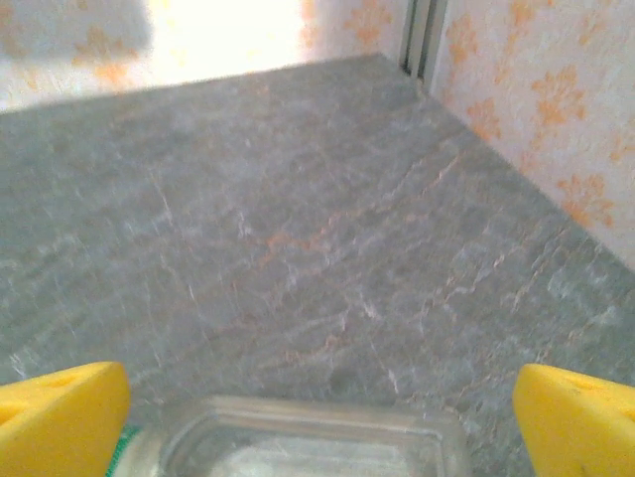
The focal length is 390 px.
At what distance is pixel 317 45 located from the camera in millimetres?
446

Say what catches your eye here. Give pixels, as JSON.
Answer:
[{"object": "clear bottle", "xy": [307, 437]}]

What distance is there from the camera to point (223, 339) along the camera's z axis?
21.1 centimetres

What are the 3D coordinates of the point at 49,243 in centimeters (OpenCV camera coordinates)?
(-18.4, 0.6, 25.9)

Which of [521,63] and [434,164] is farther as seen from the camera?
[521,63]

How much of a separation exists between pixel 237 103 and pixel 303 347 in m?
0.27

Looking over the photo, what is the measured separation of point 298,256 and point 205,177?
112mm

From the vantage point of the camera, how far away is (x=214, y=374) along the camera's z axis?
19.7 cm

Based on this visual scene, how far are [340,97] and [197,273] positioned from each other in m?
0.25

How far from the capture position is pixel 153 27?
1.240 feet

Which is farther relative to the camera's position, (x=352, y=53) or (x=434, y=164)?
(x=352, y=53)

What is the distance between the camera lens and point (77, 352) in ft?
0.67

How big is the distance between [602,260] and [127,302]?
0.975 ft

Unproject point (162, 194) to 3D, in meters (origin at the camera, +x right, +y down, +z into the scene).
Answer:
(-0.121, -0.031, 0.293)

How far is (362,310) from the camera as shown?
8.79 inches

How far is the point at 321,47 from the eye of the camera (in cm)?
45.0

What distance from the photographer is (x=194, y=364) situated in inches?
7.91

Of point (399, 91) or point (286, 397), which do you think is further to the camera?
point (399, 91)
